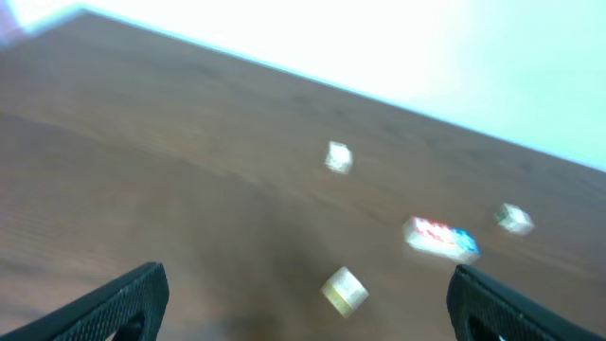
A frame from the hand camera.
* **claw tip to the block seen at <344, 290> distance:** 28 centimetres.
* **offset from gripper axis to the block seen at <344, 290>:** 4 centimetres right; 20 centimetres down.
